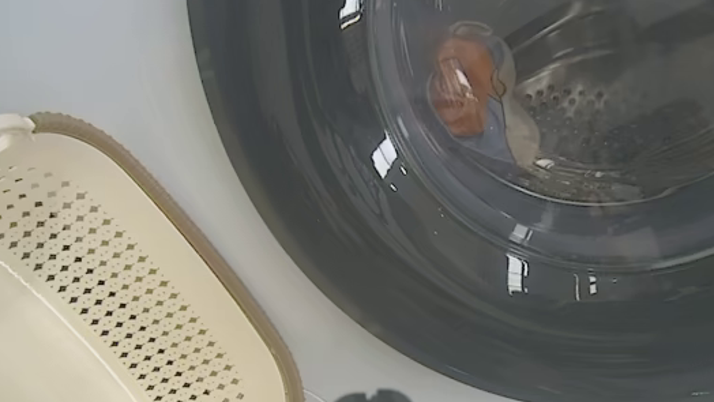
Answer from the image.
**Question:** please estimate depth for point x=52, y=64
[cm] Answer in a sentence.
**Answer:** The depth of point x=52, y=64 is 45.2 centimeters.

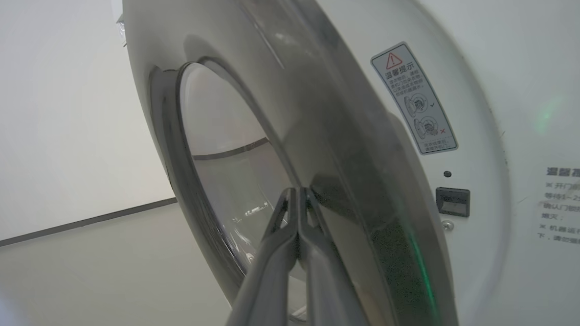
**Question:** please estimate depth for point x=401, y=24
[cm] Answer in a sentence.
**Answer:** The depth of point x=401, y=24 is 11.0 centimeters.

